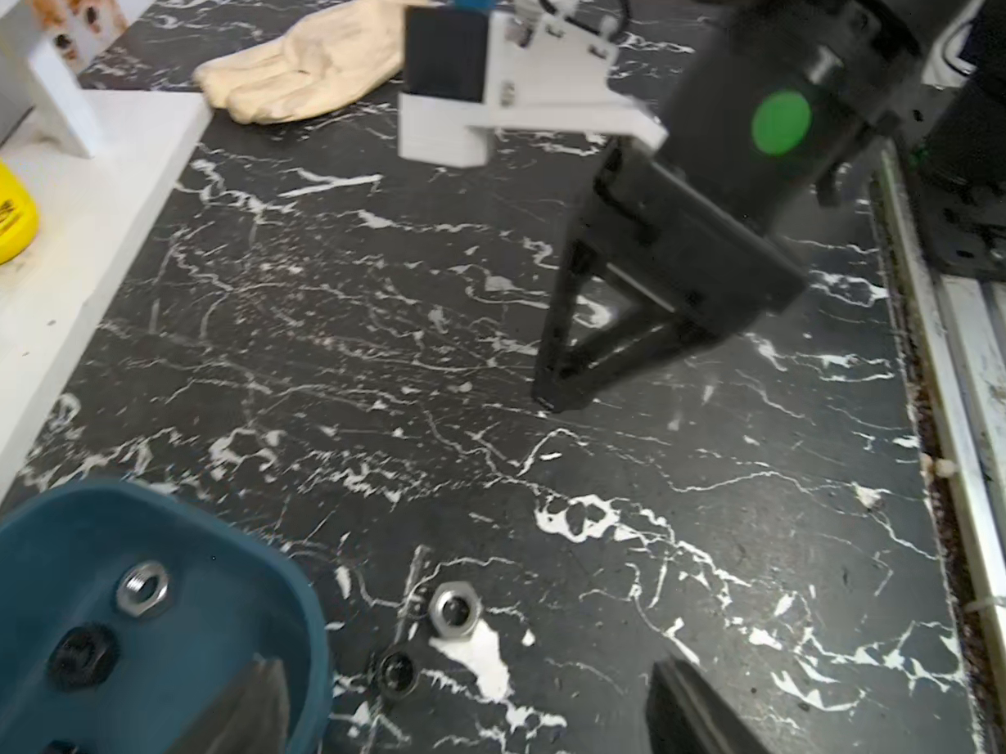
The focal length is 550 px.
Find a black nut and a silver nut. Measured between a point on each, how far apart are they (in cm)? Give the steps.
Black nut: pixel (87, 654), depth ≈ 26.2 cm
Silver nut: pixel (146, 583), depth ≈ 27.9 cm
Difference across the image ≈ 3.2 cm
Depth difference = 27.9 - 26.2 = 1.7 cm
Distance = sqrt(difference across the image^2 + depth difference^2) = sqrt(3.2^2 + 1.7^2) = 3.6 cm
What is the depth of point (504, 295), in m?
0.37
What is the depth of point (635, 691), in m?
0.25
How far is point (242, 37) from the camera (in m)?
0.57
